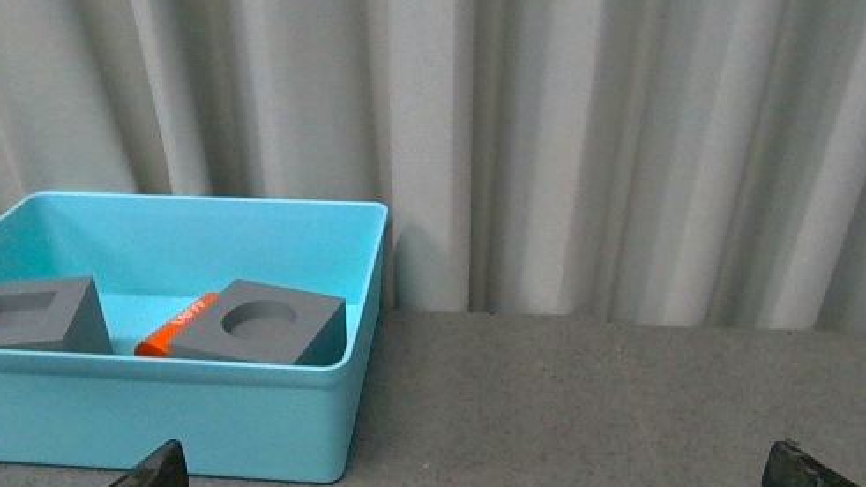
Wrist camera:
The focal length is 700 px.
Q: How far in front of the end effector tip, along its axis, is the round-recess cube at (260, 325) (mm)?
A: 342
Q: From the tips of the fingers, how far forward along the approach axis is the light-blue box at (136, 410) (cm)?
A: 26.1
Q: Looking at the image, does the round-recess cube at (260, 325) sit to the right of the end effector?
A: Nope
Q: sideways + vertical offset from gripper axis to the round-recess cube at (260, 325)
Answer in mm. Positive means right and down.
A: (-109, 191)
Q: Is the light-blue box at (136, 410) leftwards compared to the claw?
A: Yep
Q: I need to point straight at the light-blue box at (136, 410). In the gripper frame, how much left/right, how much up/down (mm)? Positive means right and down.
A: (-172, 202)
